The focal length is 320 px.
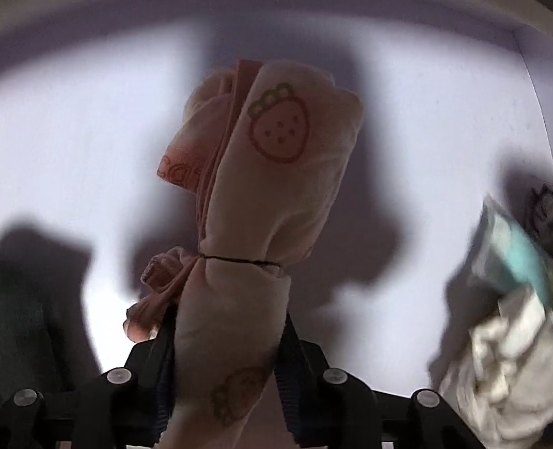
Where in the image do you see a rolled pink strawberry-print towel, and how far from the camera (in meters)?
(264,202), 0.088 meters

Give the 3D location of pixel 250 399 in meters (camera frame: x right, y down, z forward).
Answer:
(-0.007, 0.055, 0.089)

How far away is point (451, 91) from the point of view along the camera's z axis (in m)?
0.183

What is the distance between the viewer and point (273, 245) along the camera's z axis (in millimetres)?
92

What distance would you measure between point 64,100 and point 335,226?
0.163m

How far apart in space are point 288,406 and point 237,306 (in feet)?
0.111

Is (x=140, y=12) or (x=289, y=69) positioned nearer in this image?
(x=289, y=69)

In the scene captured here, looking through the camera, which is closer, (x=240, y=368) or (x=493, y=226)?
(x=240, y=368)

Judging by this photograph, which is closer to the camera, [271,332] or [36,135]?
[271,332]

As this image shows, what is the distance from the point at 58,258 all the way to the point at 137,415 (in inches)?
4.24

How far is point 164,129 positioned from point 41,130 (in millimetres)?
74

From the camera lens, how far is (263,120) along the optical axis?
0.088 metres

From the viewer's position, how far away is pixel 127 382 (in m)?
0.068

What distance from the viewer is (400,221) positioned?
16.7 cm

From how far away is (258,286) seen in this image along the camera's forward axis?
89mm

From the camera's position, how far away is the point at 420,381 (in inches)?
6.35

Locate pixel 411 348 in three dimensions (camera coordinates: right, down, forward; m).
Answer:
(0.080, 0.070, 0.162)

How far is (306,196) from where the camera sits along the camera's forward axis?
0.299 ft
